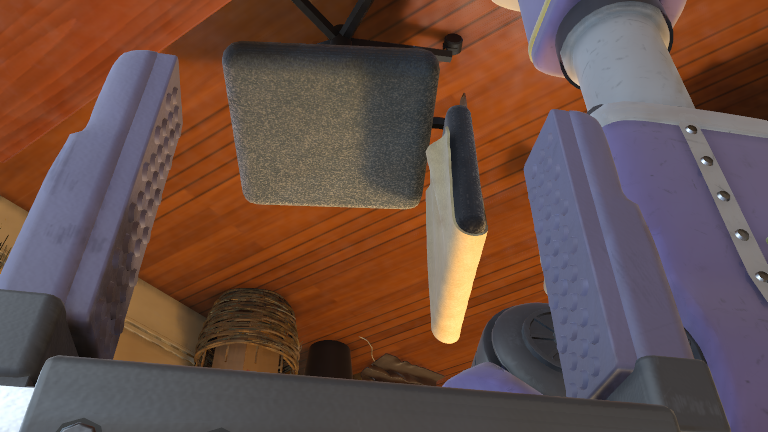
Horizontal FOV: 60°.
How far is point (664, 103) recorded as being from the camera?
23.50 inches

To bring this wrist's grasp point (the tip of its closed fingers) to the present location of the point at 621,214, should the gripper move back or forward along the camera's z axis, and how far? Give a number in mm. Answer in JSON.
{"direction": "back", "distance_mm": 19}

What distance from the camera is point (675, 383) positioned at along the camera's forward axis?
0.088 meters

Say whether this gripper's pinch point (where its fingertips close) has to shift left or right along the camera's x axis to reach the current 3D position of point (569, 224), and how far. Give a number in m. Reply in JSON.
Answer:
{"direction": "right", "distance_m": 0.035}

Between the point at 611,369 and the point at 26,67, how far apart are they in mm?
1032

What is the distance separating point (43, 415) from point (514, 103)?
77.92 inches

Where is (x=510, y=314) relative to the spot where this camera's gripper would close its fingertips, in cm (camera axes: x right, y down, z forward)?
(8.0, 7.9, 27.1)

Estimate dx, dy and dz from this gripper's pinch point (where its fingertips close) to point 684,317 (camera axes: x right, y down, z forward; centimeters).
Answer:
(18.4, 8.0, 27.1)

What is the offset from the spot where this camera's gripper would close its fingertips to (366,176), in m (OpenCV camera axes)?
(-0.036, -0.069, 1.368)

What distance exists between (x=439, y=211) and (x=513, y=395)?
3.670 feet

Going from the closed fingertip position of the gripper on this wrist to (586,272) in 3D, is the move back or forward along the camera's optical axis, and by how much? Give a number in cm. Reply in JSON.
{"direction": "back", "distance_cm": 2.5}

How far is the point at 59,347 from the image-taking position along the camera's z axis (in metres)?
0.081

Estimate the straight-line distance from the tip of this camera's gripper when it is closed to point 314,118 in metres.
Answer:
1.260

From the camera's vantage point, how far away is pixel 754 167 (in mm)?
507

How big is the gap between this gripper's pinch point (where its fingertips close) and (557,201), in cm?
4.0

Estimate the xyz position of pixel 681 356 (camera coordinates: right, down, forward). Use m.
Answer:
(0.042, 0.020, 0.093)

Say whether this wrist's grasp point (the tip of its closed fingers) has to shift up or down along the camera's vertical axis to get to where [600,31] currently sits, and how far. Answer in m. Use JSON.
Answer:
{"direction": "up", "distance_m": 0.172}

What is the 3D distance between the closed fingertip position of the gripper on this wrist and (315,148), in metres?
1.317

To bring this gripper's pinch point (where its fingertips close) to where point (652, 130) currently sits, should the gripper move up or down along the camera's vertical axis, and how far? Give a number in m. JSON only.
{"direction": "up", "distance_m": 0.047}

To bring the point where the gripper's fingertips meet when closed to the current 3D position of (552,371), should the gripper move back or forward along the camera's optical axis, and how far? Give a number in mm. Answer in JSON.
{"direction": "forward", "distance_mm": 231}
